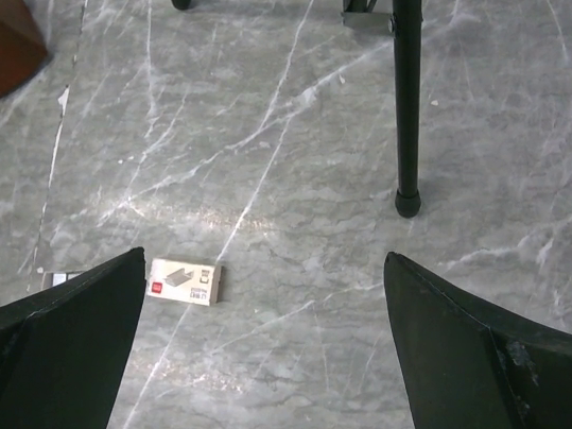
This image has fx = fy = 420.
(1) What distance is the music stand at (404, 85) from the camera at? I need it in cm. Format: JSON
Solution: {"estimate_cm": 22.3}
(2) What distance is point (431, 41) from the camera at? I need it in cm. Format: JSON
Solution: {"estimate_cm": 34.2}
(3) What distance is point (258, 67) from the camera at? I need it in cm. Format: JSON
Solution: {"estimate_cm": 36.3}
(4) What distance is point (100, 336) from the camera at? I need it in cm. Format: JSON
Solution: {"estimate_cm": 11.1}
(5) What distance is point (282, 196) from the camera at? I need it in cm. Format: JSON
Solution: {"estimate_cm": 34.4}
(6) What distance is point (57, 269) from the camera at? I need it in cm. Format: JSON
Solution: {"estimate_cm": 36.7}
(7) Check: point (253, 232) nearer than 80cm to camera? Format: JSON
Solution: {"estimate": true}
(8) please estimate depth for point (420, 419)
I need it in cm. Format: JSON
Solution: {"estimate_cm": 11.2}
